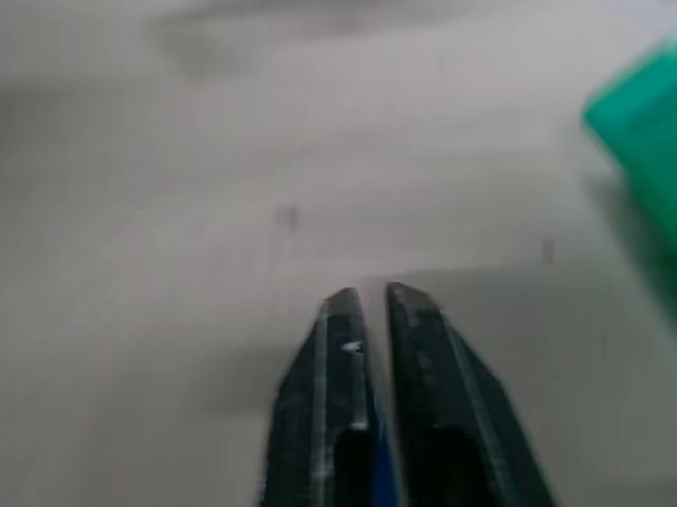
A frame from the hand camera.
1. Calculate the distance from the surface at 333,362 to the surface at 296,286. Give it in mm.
Straight line: 51 millimeters.
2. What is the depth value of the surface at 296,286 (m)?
Its depth is about 0.118 meters.
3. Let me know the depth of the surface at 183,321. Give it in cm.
Approximately 11.3 centimeters.
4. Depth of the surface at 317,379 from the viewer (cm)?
Around 6.7 centimeters.
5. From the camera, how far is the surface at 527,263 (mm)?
Its depth is about 121 millimeters.
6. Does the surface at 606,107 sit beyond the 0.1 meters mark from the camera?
yes
